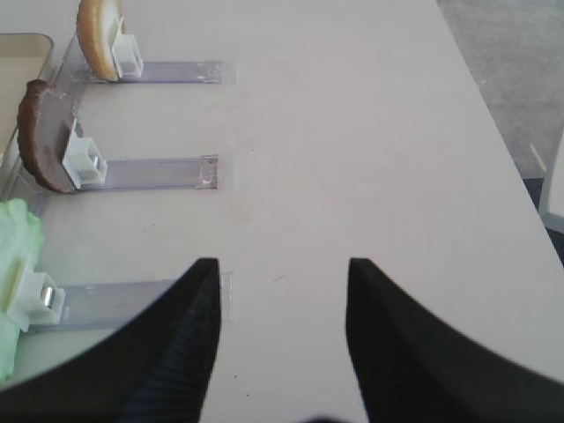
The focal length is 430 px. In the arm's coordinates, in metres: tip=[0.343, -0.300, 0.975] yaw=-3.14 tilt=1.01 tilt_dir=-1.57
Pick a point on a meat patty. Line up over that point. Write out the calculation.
Meat patty: at (44, 136)
Where the gripper would land: (277, 416)
Gap right in the image ≈ -0.178 m
Gap up in the image ≈ 0.178 m
Image right, in the arm's axes = (cos(yaw), sin(yaw)) = (cos(-3.14), sin(-3.14)) = (-1.000, -0.002)
Image up, in the arm's axes = (-sin(yaw), cos(yaw)) = (0.002, -1.000)
Move = gap right · image right + gap up · image up = -0.178 · (-1.000, -0.002) + 0.178 · (0.002, -1.000) = (0.178, -0.178) m
Goal = tip + move = (0.343, -0.300) + (0.178, -0.178) = (0.521, -0.478) m
Distance to move = √(0.178² + (-0.178)²) = 0.252 m
Lined up before the move (within 0.02 m)? 0.252 ≥ 0.02, so no
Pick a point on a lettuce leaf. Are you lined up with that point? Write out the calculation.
Lettuce leaf: at (13, 274)
Where the gripper would land: (277, 416)
Gap right in the image ≈ -0.174 m
Gap up in the image ≈ 0.075 m
Image right, in the arm's axes = (cos(yaw), sin(yaw)) = (cos(-3.14), sin(-3.14)) = (-1.000, -0.002)
Image up, in the arm's axes = (-sin(yaw), cos(yaw)) = (0.002, -1.000)
Move = gap right · image right + gap up · image up = -0.174 · (-1.000, -0.002) + 0.075 · (0.002, -1.000) = (0.174, -0.075) m
Goal = tip + move = (0.343, -0.300) + (0.174, -0.075) = (0.517, -0.375) m
Distance to move = √(0.174² + (-0.075)²) = 0.189 m
Lined up (within 0.02 m)? 0.189 ≥ 0.02, so no
